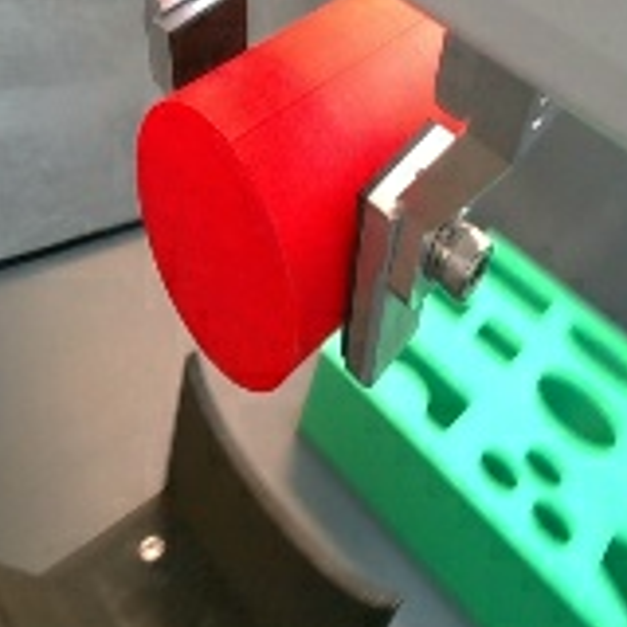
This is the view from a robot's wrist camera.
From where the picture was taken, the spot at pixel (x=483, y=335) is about 42.8 cm away.
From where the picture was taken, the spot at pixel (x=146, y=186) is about 14.7 cm away.
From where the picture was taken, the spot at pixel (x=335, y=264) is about 13.0 cm away.
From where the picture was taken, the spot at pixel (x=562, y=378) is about 41.5 cm away.
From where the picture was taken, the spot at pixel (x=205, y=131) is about 12.3 cm away.
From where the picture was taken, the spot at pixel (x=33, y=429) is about 30.8 cm away.
